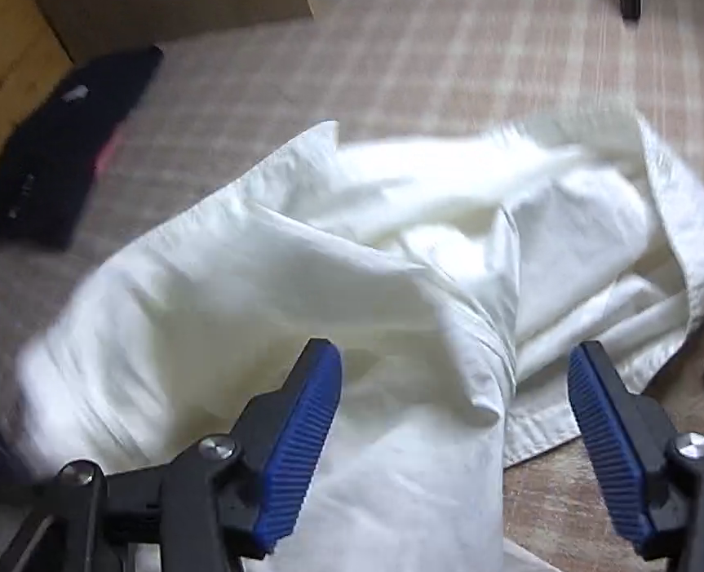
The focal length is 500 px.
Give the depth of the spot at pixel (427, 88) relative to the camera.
It's 36.6 cm away.

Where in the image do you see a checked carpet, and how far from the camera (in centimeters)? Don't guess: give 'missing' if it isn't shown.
(467, 50), 36.8 cm

